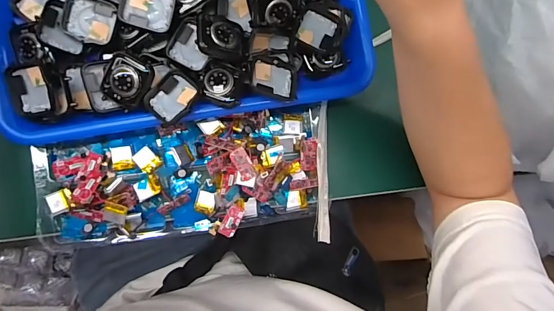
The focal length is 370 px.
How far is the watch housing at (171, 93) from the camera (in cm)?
30.3
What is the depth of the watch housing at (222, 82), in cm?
30.9
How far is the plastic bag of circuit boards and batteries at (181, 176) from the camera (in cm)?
33.3
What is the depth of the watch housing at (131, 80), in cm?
30.1
